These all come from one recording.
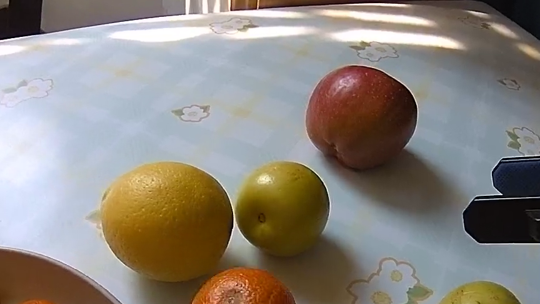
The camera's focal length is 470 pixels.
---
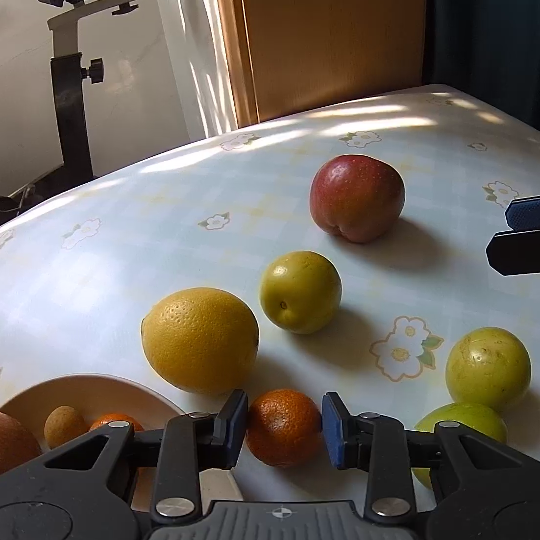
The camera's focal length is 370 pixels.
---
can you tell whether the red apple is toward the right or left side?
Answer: Right.
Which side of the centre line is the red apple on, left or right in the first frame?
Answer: Right.
